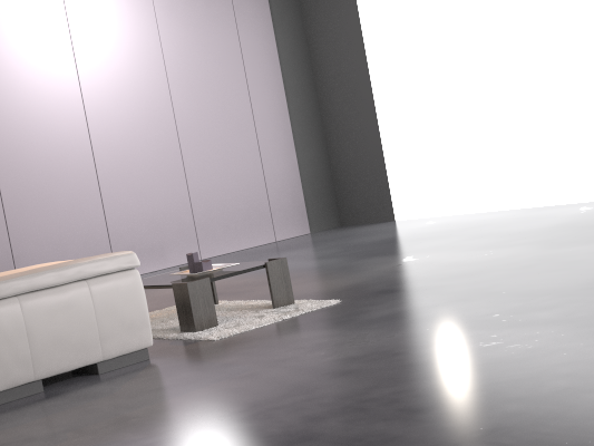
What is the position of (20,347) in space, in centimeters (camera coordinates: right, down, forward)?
(-121, 55, 426)

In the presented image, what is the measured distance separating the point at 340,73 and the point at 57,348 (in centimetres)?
701

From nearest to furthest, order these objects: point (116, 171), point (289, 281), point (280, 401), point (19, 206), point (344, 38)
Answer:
point (280, 401) < point (289, 281) < point (19, 206) < point (116, 171) < point (344, 38)

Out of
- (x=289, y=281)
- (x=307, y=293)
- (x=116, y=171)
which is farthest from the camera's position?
(x=116, y=171)

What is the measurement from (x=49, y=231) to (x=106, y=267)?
15.1ft

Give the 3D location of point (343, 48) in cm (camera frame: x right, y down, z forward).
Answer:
(50, -189, 1075)

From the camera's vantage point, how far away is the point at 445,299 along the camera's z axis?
4.98 m

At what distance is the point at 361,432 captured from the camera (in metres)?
2.89

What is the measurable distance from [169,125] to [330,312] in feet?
16.8

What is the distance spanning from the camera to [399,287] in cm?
567

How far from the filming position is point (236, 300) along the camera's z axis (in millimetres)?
6348

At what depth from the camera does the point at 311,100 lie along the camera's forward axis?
1113 centimetres

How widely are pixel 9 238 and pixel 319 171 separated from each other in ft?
12.5

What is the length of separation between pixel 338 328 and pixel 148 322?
90 cm

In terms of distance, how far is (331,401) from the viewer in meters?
3.30

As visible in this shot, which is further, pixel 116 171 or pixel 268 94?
pixel 268 94

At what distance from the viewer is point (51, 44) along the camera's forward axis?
9084 mm

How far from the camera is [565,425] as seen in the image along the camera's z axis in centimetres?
264

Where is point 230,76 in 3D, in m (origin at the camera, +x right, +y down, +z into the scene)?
(-0.71, -1.55, 10.40)

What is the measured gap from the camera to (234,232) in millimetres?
10291

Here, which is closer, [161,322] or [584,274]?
[584,274]

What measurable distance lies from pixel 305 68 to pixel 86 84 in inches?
111

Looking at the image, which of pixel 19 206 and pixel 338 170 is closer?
pixel 19 206
